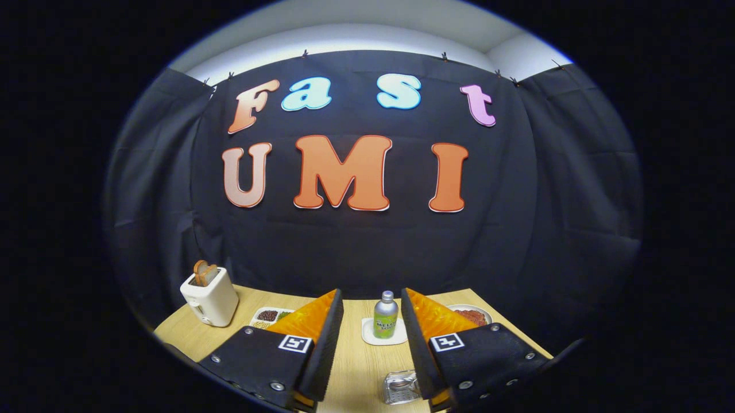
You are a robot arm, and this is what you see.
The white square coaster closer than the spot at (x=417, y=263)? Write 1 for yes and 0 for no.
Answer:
1
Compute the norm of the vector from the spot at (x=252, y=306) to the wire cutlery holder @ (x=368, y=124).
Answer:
I can't tell, because I don't see any wire cutlery holder.
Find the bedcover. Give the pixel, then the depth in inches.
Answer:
I don't see any bedcover in this image.
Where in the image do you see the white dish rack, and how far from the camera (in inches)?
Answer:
No white dish rack in view, so I can't say.
